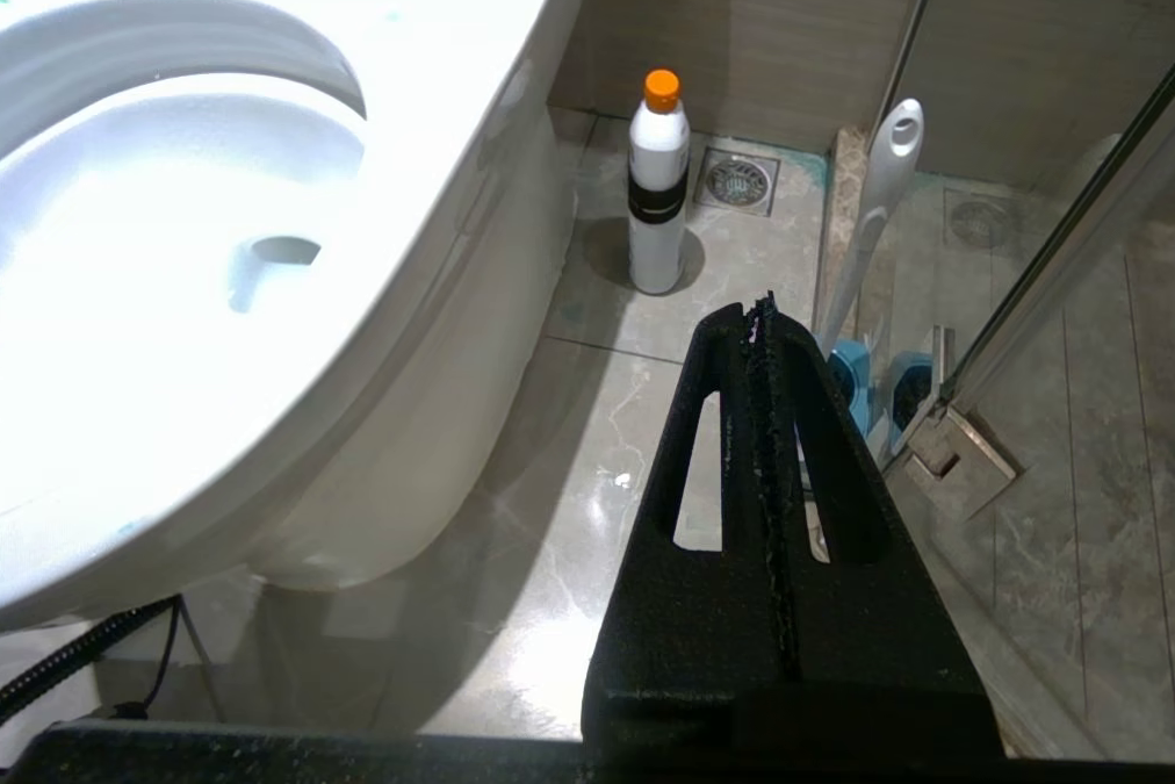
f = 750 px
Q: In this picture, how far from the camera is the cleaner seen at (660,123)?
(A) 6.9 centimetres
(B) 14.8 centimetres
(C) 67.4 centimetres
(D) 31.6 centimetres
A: C
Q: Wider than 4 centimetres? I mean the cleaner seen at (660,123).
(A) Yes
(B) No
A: A
